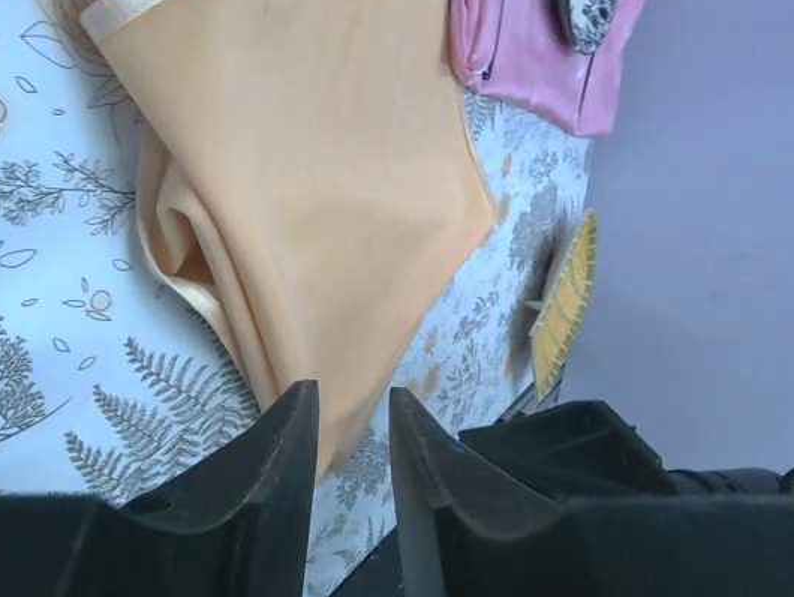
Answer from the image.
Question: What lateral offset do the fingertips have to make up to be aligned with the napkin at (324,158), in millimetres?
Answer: Left: 15 millimetres.

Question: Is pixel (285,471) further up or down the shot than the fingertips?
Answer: Down.

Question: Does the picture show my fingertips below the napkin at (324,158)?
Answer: Yes.

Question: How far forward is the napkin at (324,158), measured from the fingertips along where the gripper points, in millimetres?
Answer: 161 millimetres.

